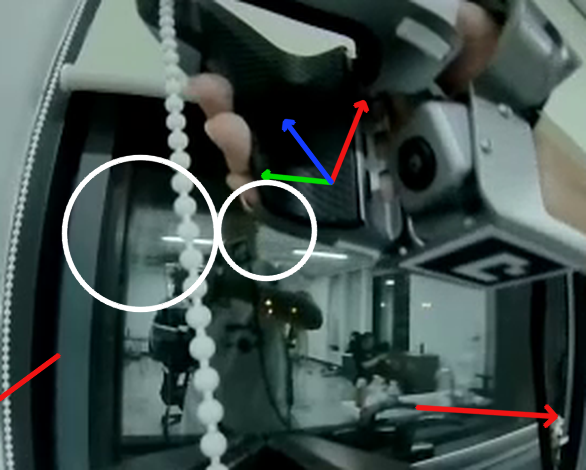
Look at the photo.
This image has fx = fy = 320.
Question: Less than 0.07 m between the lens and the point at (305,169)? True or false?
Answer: False.

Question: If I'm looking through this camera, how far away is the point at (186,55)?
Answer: 0.134 m.

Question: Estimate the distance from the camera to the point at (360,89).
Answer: 0.139 m.

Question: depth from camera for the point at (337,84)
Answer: 0.141 m.

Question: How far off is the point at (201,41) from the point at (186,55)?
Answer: 0.009 m.

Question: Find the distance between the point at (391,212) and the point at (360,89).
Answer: 0.056 m.

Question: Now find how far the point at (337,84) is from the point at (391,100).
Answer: 0.025 m.

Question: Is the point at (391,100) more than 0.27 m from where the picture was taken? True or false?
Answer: False.

